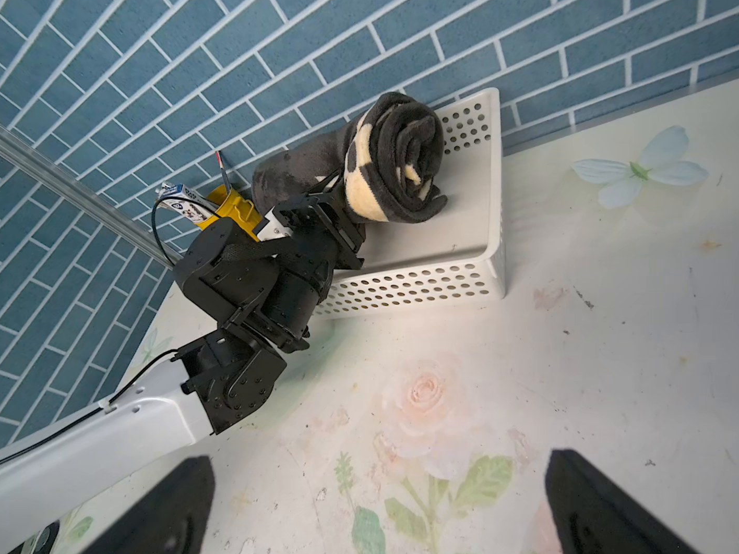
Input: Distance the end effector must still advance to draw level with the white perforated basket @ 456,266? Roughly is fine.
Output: Around 10 inches
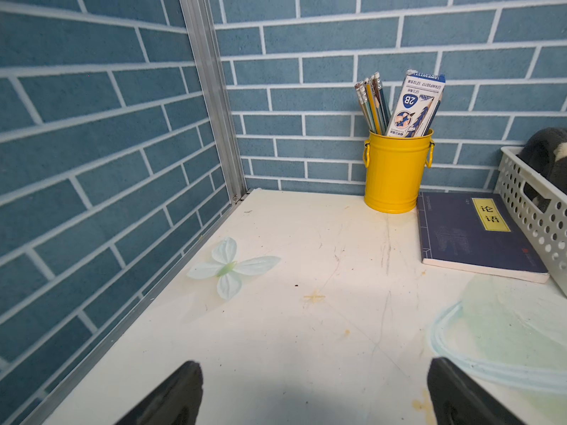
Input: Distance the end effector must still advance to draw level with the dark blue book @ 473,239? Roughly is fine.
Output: Around 9 inches
